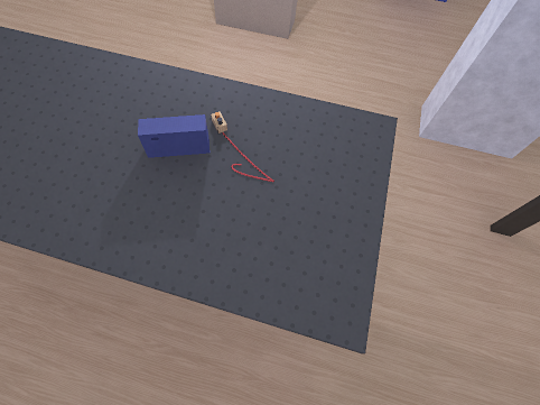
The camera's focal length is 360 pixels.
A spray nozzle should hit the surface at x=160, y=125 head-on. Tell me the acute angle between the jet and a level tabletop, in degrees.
90
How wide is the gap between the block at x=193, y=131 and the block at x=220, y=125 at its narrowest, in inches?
1.5
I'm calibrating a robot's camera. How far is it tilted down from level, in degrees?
65
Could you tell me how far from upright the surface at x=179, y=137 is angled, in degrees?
2
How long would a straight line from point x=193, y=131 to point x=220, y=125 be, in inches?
5.9
